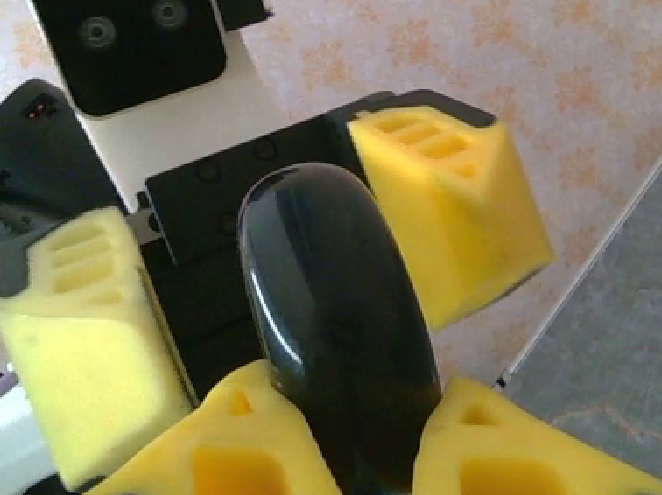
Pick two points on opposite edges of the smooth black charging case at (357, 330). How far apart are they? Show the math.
Physical size ~ 1.9 cm
Opposite edges: (270, 363), (420, 307)
Size in the image = sqrt((420 - 270)**2 + (363 - 307)**2) = 160 px
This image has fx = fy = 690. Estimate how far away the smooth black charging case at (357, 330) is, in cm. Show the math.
Distance = focal length * physical size / size in the image = 690 * 1.9 / 160 = 8.2 cm
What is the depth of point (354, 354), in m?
0.079
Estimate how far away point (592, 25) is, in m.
0.768
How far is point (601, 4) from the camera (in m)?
0.766
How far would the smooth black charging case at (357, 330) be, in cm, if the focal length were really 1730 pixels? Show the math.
Distance = focal length * physical size / size in the image = 1730 * 1.9 / 160 = 20.5 cm
